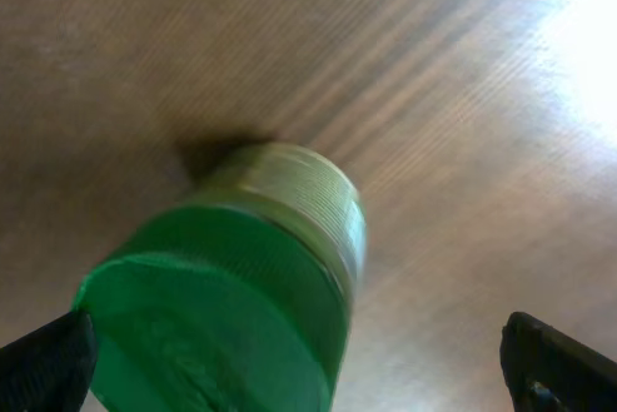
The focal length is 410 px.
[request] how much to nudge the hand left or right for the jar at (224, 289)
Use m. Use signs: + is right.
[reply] -0.015
